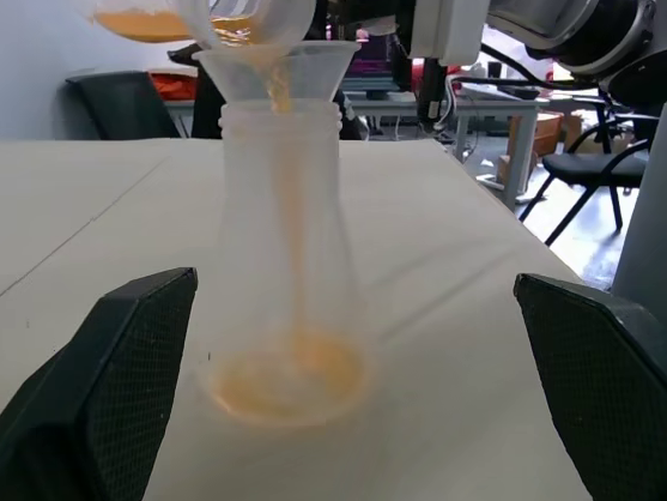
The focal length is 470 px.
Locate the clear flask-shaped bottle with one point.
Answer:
(283, 283)

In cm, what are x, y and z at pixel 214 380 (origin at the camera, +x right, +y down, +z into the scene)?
(-5.8, 6.3, 22.7)

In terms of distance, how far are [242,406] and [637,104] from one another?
0.312m

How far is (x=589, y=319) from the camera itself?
0.250 ft

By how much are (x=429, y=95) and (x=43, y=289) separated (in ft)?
0.927

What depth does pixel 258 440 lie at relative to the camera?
19.3cm

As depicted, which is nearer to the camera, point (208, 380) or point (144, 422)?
point (144, 422)

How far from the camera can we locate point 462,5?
0.524 ft

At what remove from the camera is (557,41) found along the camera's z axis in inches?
10.81

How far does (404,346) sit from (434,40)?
0.514 feet

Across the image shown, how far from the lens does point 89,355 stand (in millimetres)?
62

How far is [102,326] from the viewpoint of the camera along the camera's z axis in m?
0.067

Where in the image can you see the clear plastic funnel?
(280, 62)

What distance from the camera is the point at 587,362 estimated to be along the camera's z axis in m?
0.076

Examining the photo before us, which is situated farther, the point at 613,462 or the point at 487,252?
the point at 487,252

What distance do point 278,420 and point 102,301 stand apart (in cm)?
14.6

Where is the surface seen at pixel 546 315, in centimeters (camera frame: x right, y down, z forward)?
(4.1, 1.3, 9.1)

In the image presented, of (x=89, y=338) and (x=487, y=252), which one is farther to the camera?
(x=487, y=252)

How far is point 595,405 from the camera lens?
0.239 ft
